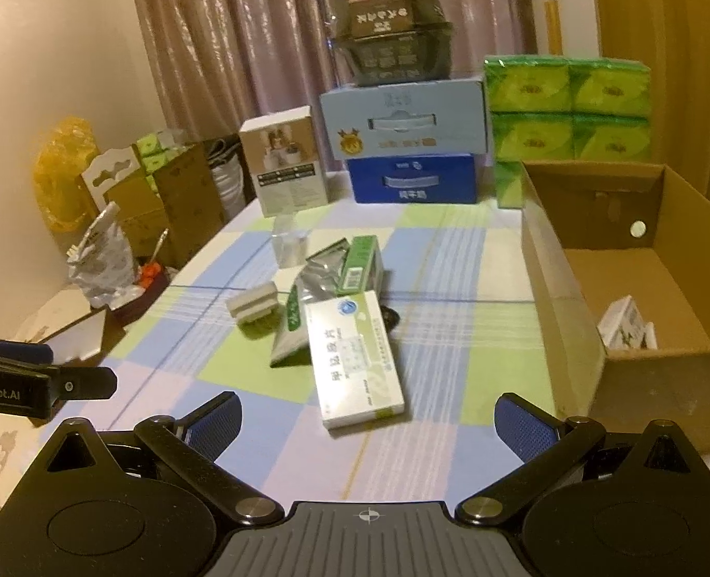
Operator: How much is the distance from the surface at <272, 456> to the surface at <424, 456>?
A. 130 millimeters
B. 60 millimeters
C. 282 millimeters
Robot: A
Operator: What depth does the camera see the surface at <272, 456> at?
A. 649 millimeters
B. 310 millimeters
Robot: B
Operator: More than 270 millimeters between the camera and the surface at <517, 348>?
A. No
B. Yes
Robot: B
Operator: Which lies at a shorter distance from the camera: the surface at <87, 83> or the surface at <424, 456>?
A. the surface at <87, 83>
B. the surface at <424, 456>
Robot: B
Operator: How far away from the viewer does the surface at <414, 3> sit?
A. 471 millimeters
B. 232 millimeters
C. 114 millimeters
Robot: A
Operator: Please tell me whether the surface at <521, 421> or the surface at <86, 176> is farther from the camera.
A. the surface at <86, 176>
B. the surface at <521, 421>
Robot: A
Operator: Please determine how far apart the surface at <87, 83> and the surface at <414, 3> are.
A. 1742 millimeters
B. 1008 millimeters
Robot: A
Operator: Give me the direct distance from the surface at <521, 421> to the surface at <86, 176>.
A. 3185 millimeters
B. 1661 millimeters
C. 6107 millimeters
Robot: B
